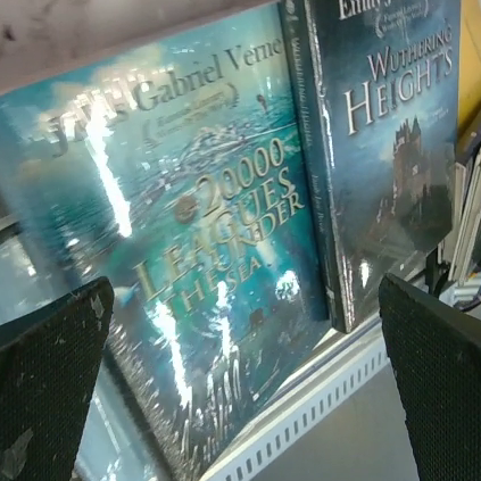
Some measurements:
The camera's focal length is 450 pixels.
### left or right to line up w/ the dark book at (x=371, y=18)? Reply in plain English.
Measured against the claw, the dark book at (x=371, y=18) lies right.

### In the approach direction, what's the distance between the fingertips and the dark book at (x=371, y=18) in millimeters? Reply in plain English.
Measured along the approach axis, the fingertips are short of the dark book at (x=371, y=18) by 144 millimeters.

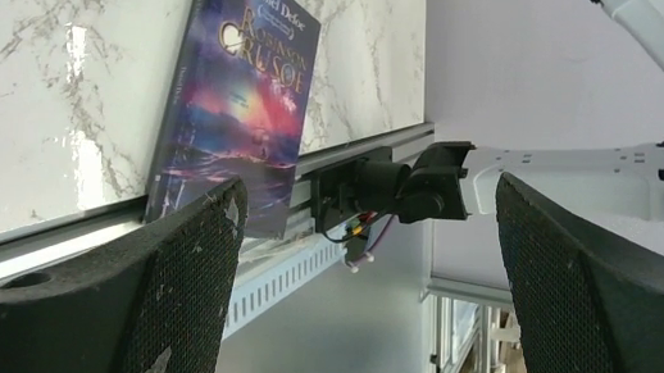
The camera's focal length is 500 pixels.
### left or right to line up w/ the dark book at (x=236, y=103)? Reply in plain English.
Measured against the claw, the dark book at (x=236, y=103) lies left.

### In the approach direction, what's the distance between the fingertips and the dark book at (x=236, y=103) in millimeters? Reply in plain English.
Measured along the approach axis, the fingertips are short of the dark book at (x=236, y=103) by 183 millimeters.

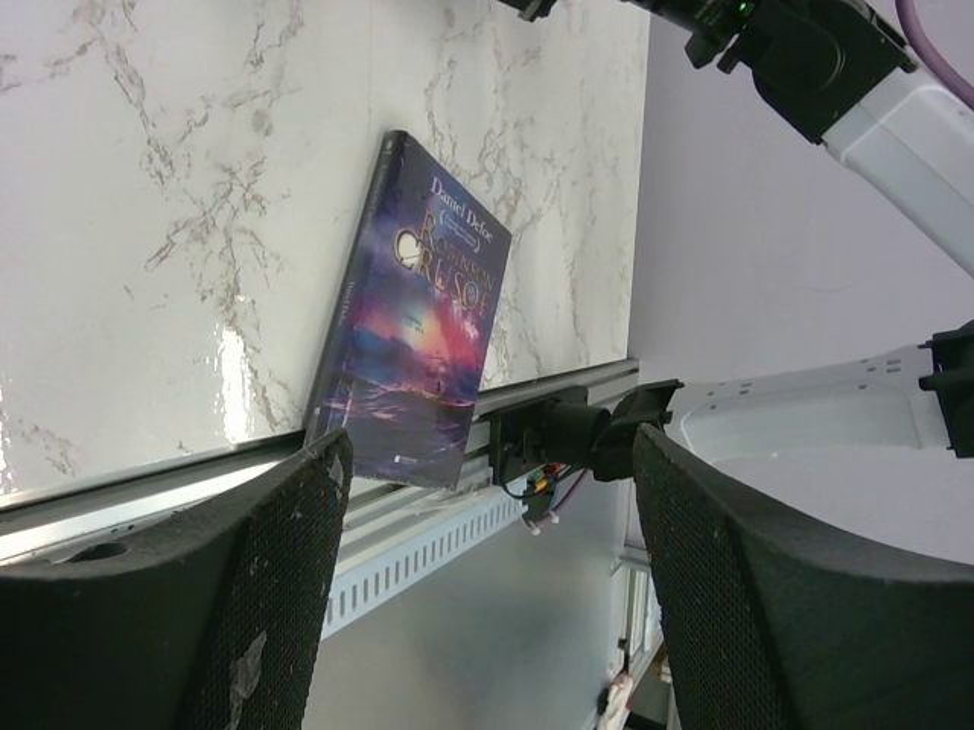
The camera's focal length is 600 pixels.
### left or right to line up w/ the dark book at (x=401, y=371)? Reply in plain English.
Measured against the claw, the dark book at (x=401, y=371) lies left.

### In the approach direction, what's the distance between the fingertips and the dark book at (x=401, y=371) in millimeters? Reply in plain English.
Measured along the approach axis, the fingertips are short of the dark book at (x=401, y=371) by 165 millimeters.

